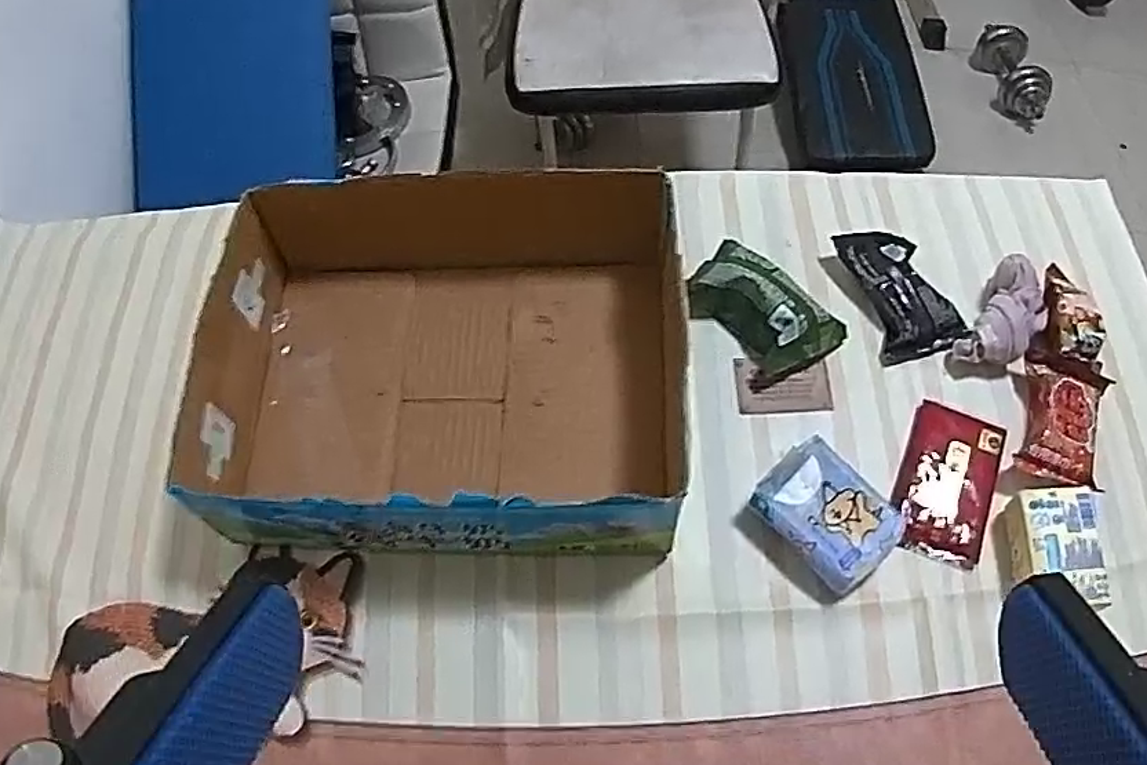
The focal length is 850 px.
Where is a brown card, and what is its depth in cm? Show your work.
Position in the image: (786, 393)
Edges: (735, 388), (831, 388)
Apparent size = 831 - 735 = 96 px
Physical size ~ 7.5 cm
Distance = focal length * physical size / apparent size = 850 * 7.5 / 96 = 66.4 cm
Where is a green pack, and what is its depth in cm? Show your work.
Position in the image: (765, 314)
Edges: (704, 261), (814, 366)
Apparent size = sqrt((814 - 704)**2 + (366 - 261)**2) = 152 px
Physical size ~ 12.0 cm
Distance = focal length * physical size / apparent size = 850 * 12.0 / 152 = 67.1 cm
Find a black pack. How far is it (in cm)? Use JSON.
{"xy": [896, 298], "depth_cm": 66.3}
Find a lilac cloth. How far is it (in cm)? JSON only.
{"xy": [1011, 324], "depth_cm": 63.3}
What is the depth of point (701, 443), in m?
0.612
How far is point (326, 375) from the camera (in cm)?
62.2
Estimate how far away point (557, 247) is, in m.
0.667
